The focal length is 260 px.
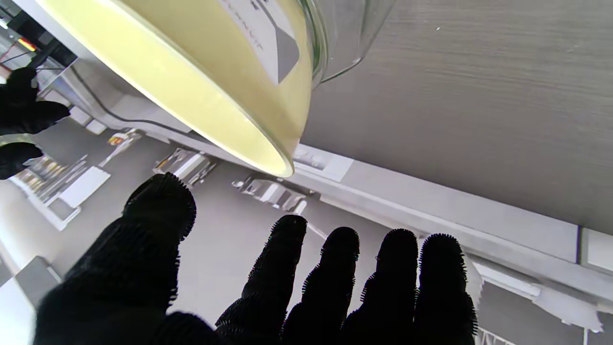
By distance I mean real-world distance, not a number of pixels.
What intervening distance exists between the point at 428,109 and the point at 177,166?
460 mm

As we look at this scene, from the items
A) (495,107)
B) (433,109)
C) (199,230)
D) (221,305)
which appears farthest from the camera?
(199,230)

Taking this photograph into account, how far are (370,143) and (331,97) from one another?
4.10 inches

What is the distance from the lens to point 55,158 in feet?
2.09

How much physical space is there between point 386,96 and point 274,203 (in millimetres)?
238

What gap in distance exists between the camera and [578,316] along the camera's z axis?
28.5 centimetres

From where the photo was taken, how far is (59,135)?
0.70 metres

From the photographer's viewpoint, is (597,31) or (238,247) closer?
(597,31)

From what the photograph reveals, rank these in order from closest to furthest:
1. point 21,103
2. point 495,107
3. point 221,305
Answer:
point 21,103 → point 495,107 → point 221,305

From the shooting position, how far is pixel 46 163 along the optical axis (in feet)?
2.06

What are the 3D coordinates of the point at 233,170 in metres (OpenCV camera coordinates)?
(-0.126, -0.023, 0.501)

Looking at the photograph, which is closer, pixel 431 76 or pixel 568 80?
pixel 568 80

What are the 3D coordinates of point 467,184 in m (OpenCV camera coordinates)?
(0.247, 0.002, 0.383)

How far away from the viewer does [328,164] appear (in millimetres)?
474

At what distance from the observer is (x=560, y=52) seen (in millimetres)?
185

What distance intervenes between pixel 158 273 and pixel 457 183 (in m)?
0.43

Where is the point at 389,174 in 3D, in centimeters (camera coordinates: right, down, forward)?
(15.2, -1.4, 44.0)

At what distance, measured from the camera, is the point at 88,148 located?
0.64 m

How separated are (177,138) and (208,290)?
363 mm

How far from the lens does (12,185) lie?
604 mm

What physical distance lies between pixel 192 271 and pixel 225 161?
0.22 metres

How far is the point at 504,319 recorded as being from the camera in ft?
0.97

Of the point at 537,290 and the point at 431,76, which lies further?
the point at 537,290
